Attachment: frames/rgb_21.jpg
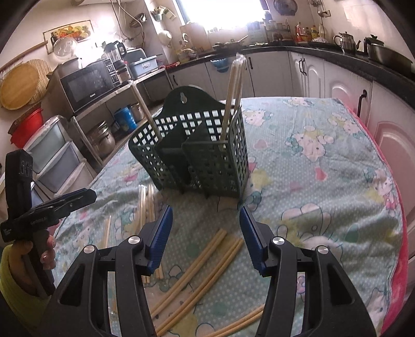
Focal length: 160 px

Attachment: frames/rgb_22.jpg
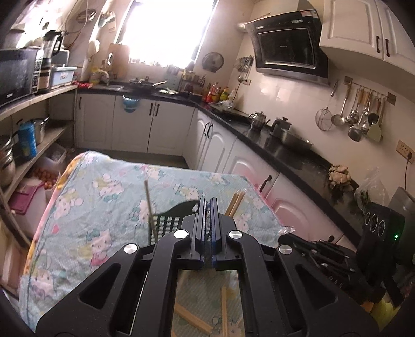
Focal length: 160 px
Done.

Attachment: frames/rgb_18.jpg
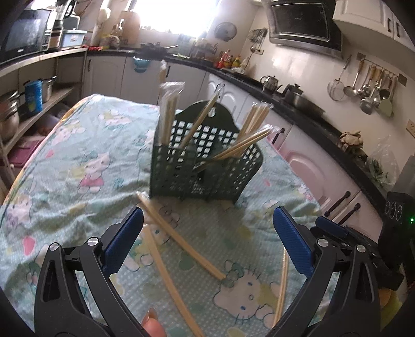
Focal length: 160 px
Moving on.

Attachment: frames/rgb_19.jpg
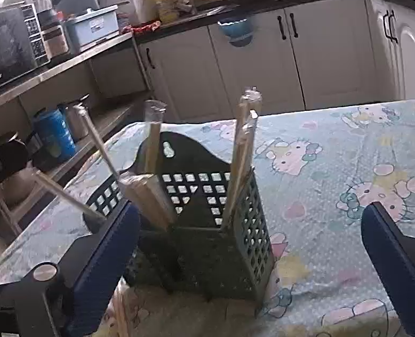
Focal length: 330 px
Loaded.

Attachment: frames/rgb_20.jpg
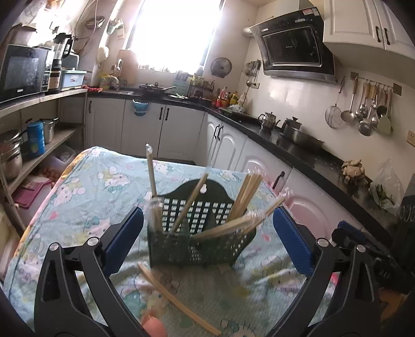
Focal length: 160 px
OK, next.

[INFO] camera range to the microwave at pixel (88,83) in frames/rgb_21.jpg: 706mm.
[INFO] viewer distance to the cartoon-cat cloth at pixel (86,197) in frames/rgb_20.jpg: 330mm.
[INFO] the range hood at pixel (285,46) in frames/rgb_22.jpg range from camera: 947mm.
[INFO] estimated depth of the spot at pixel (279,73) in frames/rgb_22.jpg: 1194mm.
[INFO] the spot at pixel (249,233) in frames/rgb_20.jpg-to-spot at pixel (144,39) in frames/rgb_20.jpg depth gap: 1268mm.
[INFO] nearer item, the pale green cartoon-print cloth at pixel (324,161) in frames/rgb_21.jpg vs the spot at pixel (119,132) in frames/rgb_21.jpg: The pale green cartoon-print cloth at pixel (324,161) in frames/rgb_21.jpg.
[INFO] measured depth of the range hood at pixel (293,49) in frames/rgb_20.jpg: 932mm.
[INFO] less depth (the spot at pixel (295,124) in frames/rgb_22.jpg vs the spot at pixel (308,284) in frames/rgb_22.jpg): The spot at pixel (308,284) in frames/rgb_22.jpg.
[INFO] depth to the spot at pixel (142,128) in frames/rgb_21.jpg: 265mm.
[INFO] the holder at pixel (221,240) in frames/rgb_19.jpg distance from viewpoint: 268mm.
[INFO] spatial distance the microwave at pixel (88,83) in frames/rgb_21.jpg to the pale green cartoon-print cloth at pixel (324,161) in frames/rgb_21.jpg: 1224mm.
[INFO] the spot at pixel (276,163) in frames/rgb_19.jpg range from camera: 514mm.
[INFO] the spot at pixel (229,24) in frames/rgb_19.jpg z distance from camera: 1454mm.
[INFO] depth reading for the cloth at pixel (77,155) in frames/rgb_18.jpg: 260mm.
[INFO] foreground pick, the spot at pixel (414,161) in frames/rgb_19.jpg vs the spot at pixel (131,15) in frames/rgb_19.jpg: The spot at pixel (414,161) in frames/rgb_19.jpg.
